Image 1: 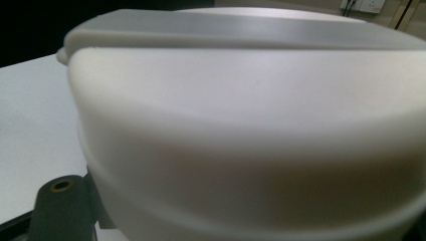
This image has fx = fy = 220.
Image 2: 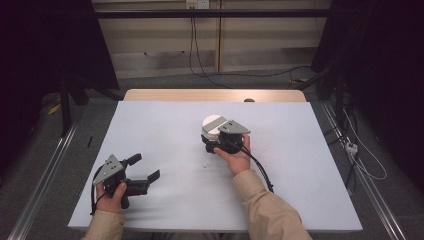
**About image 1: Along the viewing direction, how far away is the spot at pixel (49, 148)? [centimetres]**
19.3

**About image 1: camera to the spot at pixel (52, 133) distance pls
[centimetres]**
20.7

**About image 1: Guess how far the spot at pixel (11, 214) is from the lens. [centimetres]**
14.4

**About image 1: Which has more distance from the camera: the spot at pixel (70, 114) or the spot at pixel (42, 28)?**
spot at pixel (42, 28)

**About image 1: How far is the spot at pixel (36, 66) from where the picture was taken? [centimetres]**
32.2

